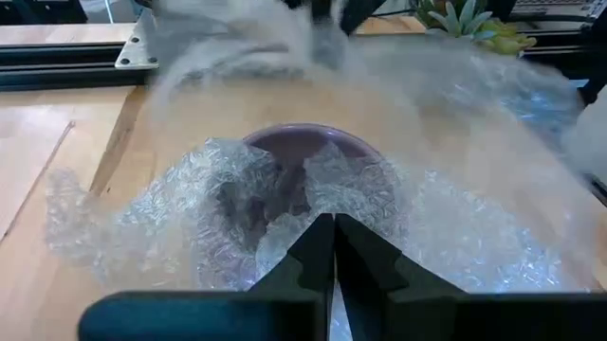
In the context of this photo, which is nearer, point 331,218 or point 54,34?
point 331,218

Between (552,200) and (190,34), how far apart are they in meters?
0.420

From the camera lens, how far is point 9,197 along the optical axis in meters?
0.246

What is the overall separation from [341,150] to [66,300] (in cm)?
20.4

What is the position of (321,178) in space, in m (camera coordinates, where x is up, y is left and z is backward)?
(-0.002, -0.006, -0.130)

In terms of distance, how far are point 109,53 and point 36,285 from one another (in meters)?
0.295

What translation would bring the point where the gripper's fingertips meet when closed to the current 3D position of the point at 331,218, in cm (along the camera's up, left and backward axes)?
(0.5, 0.2, 0.9)

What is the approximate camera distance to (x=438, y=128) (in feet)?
1.082

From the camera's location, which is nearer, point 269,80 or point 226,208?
point 226,208

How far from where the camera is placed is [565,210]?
0.267 meters

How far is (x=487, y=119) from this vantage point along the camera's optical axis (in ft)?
1.127

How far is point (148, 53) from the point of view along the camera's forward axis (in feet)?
1.207

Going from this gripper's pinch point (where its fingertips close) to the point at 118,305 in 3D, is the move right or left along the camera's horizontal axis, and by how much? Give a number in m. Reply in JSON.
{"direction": "left", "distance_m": 0.031}

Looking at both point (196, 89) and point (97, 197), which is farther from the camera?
point (196, 89)

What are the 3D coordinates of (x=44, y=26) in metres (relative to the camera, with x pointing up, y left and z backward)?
(0.218, 0.386, -0.448)

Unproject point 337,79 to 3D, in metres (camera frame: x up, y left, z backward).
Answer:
(0.118, -0.039, -0.382)

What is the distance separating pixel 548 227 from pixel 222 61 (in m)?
0.379

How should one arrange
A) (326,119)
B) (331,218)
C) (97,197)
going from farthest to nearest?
(326,119), (97,197), (331,218)

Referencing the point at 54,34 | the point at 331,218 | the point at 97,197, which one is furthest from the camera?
the point at 54,34

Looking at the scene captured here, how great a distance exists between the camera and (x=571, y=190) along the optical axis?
283 mm

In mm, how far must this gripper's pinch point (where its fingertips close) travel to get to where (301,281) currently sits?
50

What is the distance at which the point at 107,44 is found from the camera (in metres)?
0.385

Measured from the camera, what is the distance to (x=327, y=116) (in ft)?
1.109

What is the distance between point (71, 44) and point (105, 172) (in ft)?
0.750

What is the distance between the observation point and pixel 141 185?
0.859ft

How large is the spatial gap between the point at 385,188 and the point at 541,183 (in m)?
0.250

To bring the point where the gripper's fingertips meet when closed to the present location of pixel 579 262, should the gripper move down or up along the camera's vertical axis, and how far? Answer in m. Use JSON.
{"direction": "down", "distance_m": 0.049}
